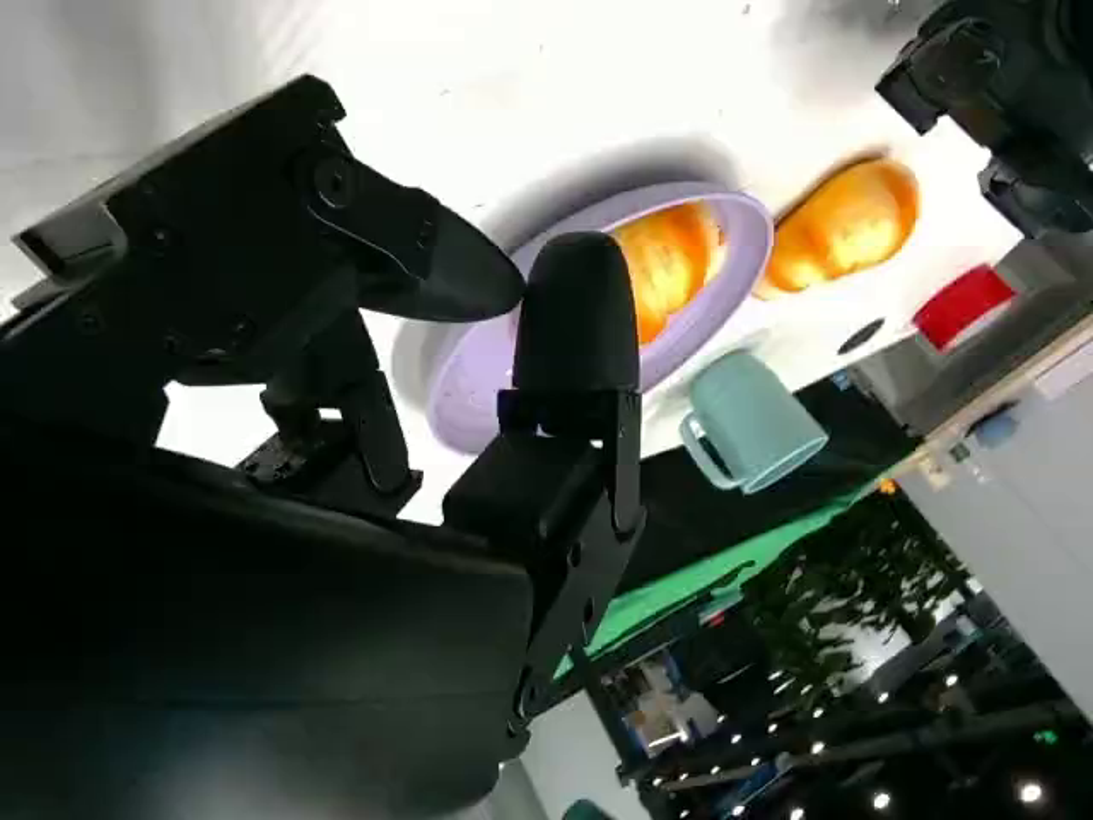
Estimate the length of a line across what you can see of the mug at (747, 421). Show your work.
Physical size ≈ 9.3 cm
Edges: (697, 463), (787, 389)
Apparent size = sqrt((787 - 697)^2 + (463 - 389)^2) = 117 px
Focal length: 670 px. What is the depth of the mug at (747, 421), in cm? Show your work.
Depth = focal length * physical size / apparent size = 670 * 9.3 / 117 = 53.3 cm
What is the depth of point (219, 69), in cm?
16.8
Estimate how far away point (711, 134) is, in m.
0.281
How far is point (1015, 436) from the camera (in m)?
2.182
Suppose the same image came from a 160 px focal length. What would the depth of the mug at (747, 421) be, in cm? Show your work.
Depth = focal length * physical size / apparent size = 160 * 9.3 / 117 = 12.7 cm
